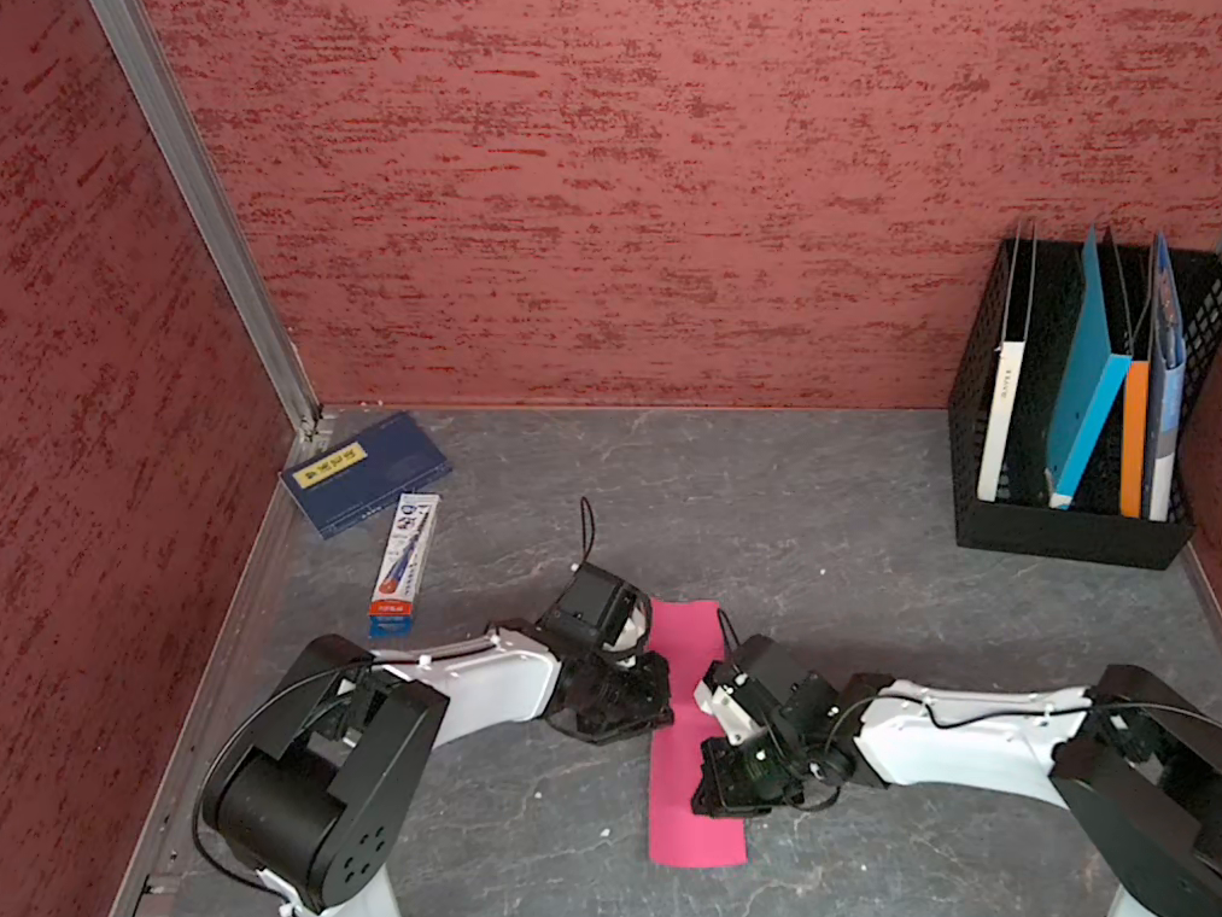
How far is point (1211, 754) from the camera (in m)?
0.496
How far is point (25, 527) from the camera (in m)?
0.745
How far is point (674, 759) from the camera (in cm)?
88.7
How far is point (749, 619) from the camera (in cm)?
102.4
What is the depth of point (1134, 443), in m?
0.944
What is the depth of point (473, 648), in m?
0.625
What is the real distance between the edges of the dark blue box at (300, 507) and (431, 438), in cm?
19.1
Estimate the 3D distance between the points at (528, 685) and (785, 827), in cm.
35.7
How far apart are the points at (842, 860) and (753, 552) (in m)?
0.374
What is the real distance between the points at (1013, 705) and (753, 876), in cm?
38.9
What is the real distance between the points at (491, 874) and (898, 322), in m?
0.815
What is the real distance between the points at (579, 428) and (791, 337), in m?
0.318
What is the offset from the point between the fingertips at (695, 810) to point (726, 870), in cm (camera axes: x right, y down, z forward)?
3.0, 4.7, -3.0
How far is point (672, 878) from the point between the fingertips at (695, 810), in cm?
6.7
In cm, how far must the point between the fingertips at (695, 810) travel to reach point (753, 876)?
8.2
